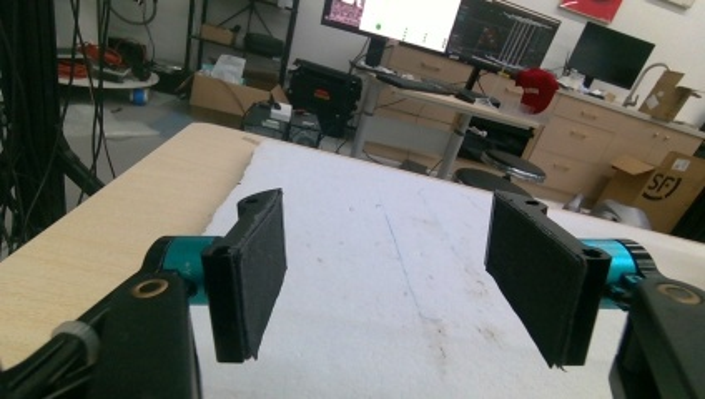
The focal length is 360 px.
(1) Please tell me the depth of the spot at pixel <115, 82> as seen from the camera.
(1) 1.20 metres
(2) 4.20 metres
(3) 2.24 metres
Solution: 3
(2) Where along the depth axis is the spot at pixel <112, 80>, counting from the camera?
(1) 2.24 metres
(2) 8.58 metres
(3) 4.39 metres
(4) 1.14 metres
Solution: 1
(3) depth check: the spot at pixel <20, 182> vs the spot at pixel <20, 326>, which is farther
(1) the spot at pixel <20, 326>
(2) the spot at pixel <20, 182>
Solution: 2
